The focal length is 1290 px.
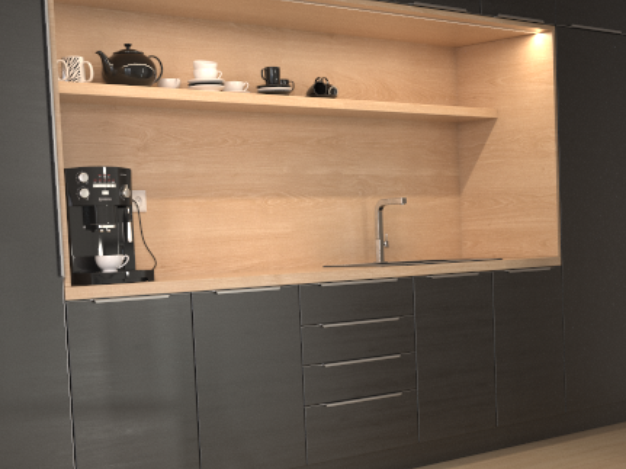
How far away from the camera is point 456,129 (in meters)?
6.36

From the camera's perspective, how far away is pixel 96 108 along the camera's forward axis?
500 centimetres

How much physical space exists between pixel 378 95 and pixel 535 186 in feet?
2.77

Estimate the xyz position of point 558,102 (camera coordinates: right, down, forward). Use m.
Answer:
(1.13, -0.60, 5.95)

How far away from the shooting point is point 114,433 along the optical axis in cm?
429

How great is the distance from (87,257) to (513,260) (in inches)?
82.5

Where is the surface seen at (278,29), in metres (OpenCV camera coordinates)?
(-0.15, -0.87, 5.62)

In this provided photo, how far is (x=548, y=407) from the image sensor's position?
19.2ft

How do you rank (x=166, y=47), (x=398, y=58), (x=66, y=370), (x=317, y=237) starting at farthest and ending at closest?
(x=398, y=58), (x=317, y=237), (x=166, y=47), (x=66, y=370)

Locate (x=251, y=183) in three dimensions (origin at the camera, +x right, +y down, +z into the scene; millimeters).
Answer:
(-255, -210, 5490)

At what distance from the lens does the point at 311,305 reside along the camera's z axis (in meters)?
4.90

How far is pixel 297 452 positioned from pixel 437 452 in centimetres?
85

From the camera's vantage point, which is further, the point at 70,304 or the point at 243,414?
the point at 243,414

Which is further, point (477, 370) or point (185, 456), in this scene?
point (477, 370)

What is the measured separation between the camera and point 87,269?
174 inches

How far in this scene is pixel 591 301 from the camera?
6.09m

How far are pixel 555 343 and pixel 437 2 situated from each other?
5.40ft

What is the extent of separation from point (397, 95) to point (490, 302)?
1130mm

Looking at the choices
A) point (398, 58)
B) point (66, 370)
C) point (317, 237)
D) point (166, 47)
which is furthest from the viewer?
point (398, 58)

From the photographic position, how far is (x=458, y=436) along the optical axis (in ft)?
18.1

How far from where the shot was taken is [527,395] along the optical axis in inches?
226

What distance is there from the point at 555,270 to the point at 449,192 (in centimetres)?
71

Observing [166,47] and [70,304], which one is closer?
[70,304]
